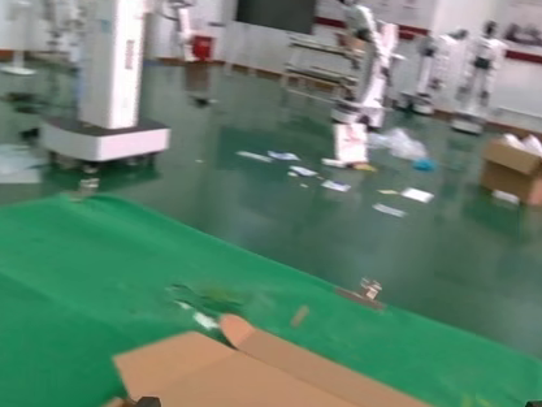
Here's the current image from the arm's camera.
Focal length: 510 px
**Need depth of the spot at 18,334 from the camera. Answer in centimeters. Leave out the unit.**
54.5

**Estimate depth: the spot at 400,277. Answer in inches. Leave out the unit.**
97.0

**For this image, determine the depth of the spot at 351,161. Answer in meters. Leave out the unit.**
4.014

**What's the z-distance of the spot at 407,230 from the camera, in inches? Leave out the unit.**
119.3

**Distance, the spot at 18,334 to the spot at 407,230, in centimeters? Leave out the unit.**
271.3

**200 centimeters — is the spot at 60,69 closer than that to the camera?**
No

